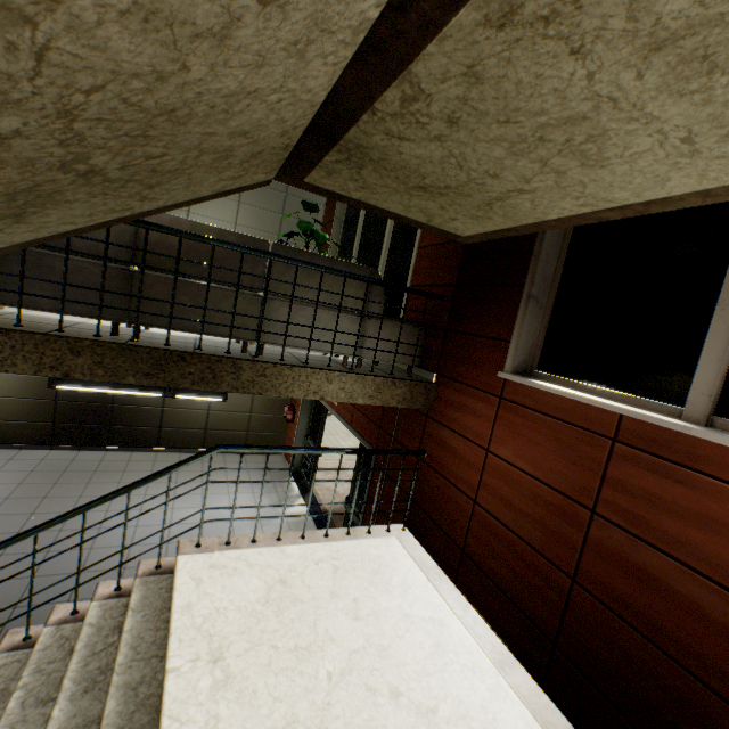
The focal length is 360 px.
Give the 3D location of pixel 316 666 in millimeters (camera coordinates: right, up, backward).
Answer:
(-321, -2005, -2416)

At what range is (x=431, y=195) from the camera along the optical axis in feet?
8.98

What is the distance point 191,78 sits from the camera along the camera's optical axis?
1.16 metres

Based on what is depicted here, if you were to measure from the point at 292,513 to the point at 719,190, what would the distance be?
7.41 meters

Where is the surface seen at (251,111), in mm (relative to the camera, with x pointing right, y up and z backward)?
(-479, 1070, -1539)

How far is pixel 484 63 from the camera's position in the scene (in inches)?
52.6

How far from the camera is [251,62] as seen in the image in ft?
3.87

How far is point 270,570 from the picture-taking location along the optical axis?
320 cm

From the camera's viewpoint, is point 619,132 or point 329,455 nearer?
point 619,132

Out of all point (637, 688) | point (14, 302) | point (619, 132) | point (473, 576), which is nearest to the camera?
point (619, 132)

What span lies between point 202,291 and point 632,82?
313 centimetres

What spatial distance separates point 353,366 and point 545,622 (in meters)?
2.81

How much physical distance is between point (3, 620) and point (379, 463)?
4607 millimetres

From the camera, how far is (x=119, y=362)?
2.82 metres

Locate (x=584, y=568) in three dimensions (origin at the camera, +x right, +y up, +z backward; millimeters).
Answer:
(1457, -1352, -2410)

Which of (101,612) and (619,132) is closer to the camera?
(619,132)

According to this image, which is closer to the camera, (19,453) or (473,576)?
(473,576)

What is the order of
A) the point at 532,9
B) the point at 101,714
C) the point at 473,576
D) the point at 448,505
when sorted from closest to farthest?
the point at 532,9 < the point at 101,714 < the point at 473,576 < the point at 448,505

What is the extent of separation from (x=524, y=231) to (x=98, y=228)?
3.36 m

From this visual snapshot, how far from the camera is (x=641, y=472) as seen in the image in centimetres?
218

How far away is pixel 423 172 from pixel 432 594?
11.4 ft

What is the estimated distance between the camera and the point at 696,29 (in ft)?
3.44

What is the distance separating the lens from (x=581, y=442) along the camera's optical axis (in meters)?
2.54
